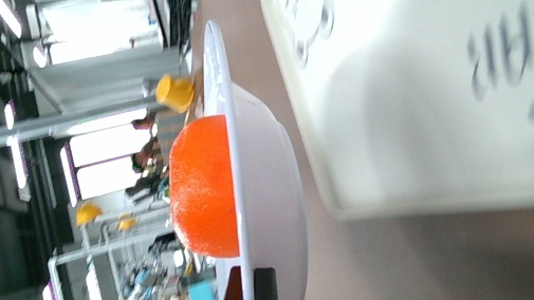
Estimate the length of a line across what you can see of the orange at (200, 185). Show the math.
Physical size ≈ 6.3 cm
Opposite edges: (195, 120), (207, 255)
Size in pixels = √((207 - 195)² + (255 - 120)²) = 136 px
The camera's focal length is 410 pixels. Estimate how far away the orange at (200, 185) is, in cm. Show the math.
Distance = focal length · physical size / size in pixels = 410 · 6.3 / 136 = 19.0 cm
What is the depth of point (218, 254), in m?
0.184
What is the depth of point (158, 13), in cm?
122.4
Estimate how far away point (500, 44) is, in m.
0.191
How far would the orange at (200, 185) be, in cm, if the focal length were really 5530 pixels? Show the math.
Distance = focal length · physical size / size in pixels = 5530 · 6.3 / 136 = 256.2 cm
